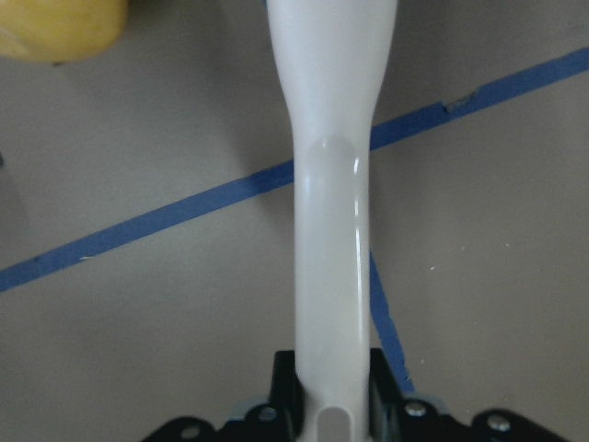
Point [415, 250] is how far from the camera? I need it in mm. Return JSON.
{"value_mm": 207}

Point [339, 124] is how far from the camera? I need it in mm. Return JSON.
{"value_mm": 132}

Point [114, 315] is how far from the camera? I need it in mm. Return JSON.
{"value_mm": 206}

